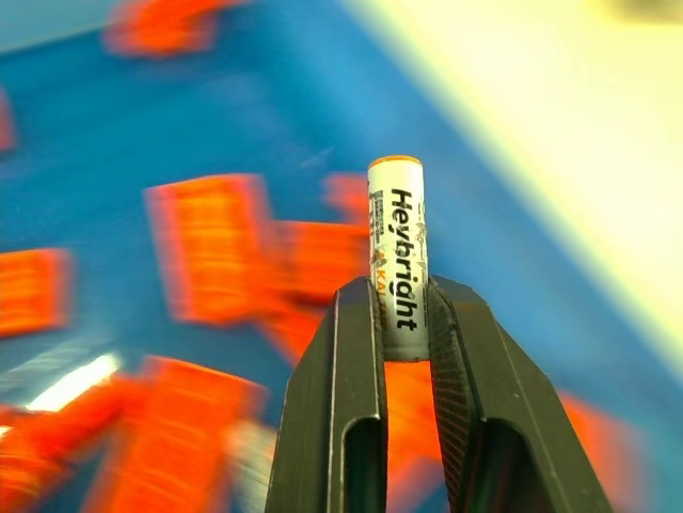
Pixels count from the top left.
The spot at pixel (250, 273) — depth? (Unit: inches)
around 6.5 in

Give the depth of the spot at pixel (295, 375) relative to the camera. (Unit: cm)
around 6.6 cm

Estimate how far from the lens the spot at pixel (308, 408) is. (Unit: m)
around 0.061 m

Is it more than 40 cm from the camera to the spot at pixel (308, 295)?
no

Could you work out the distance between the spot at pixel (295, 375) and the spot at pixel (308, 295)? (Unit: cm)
around 9.9 cm

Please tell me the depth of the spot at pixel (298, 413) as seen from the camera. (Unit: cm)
around 6.0 cm

